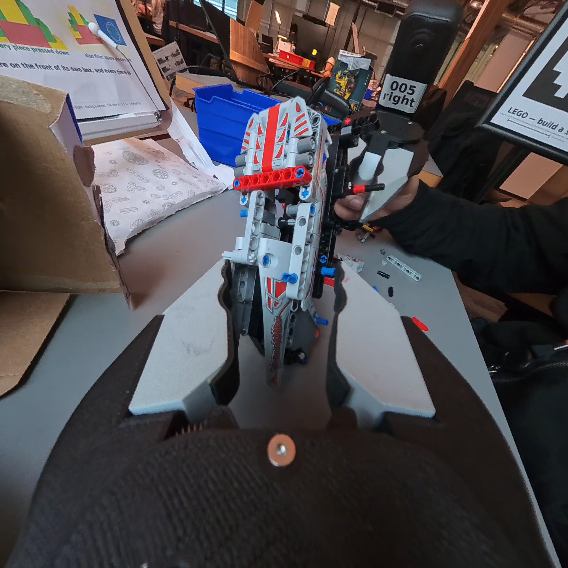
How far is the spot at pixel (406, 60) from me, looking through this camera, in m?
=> 0.211 m
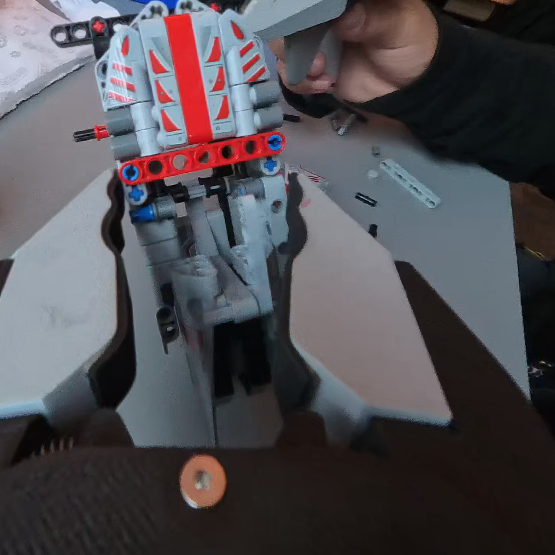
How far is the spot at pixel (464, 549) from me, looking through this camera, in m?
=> 0.055 m
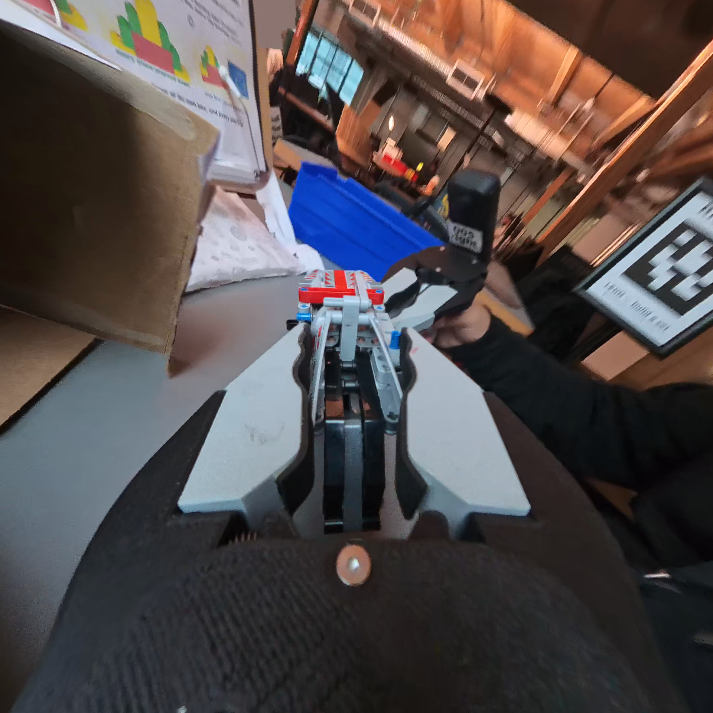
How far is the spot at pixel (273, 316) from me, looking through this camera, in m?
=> 0.298 m
